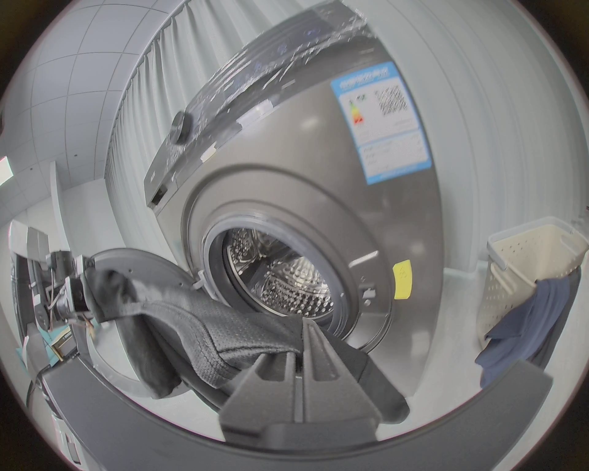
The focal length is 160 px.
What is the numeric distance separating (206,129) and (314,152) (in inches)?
6.38

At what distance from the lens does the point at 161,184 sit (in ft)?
0.907

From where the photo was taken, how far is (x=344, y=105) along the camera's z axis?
4.87 inches

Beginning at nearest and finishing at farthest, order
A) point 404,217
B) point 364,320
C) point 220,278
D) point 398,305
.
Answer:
point 404,217 < point 398,305 < point 364,320 < point 220,278

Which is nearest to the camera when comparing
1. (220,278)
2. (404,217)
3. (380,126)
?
(380,126)

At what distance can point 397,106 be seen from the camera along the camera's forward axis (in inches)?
4.16

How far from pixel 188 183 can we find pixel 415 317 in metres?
0.425

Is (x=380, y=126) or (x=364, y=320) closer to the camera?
(x=380, y=126)

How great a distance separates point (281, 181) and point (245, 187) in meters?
0.061

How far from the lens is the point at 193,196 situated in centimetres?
26.2

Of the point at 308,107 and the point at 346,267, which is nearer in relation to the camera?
the point at 308,107

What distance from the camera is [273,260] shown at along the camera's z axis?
0.662 metres

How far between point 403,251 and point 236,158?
23.5 centimetres

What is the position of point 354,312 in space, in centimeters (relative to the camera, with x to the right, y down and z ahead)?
(9.2, 12.0, 22.2)

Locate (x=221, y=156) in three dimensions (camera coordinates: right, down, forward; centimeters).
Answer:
(-10.3, -11.0, 19.9)

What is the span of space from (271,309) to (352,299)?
29.3 centimetres

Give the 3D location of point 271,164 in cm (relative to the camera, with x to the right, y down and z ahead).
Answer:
(-2.7, -8.3, 18.0)

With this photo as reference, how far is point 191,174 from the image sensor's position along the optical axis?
0.771 feet

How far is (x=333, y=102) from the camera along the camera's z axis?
12.6cm

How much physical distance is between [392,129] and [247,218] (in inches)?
8.27

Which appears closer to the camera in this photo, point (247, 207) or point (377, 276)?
point (377, 276)

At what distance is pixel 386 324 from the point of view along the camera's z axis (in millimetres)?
202

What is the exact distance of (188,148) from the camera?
0.209 metres
